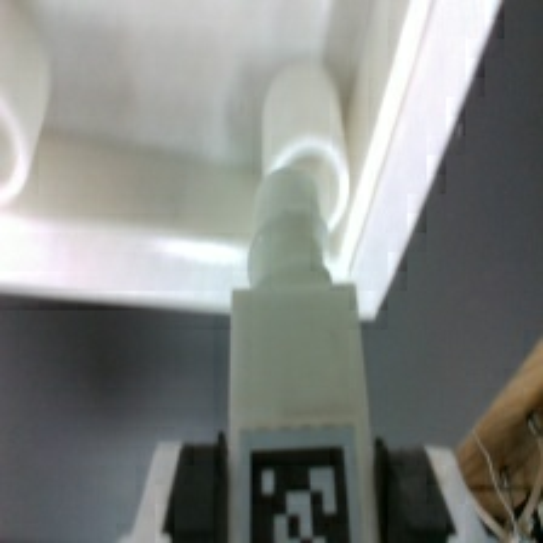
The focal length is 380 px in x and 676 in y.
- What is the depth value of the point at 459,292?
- Approx. 23.5cm.
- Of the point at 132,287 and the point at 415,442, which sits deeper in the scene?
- The point at 415,442.
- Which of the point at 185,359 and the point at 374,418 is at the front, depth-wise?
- The point at 185,359.
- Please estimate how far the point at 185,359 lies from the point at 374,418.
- Approx. 15.2cm.
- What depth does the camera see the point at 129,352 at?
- Approx. 24.1cm.
